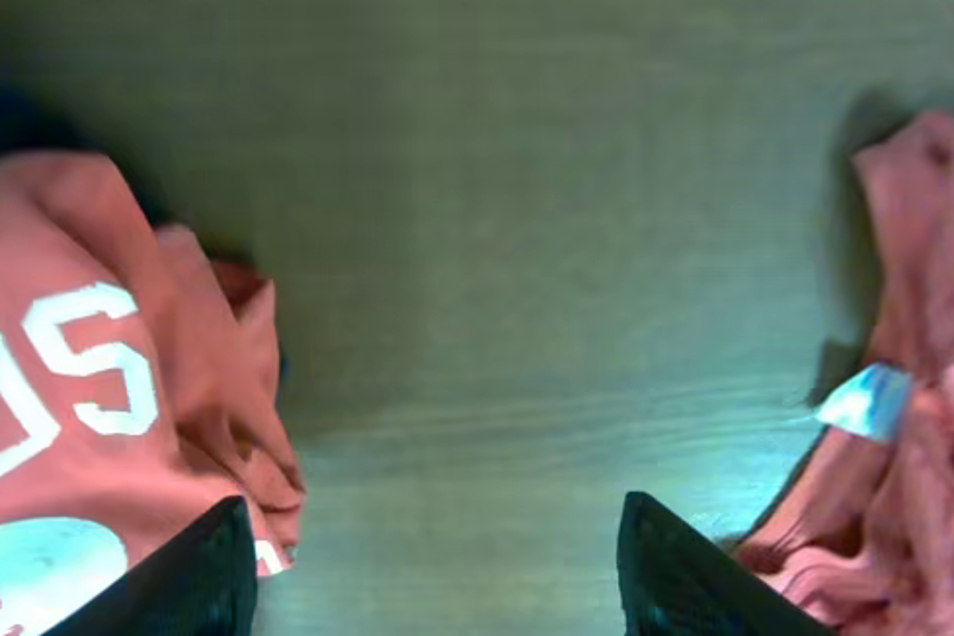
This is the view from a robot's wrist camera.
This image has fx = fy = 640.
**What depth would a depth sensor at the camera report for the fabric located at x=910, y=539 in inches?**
11.6 inches.

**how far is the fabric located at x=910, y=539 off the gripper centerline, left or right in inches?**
8.7 inches to the right.

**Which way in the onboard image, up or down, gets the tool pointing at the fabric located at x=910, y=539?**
Down.

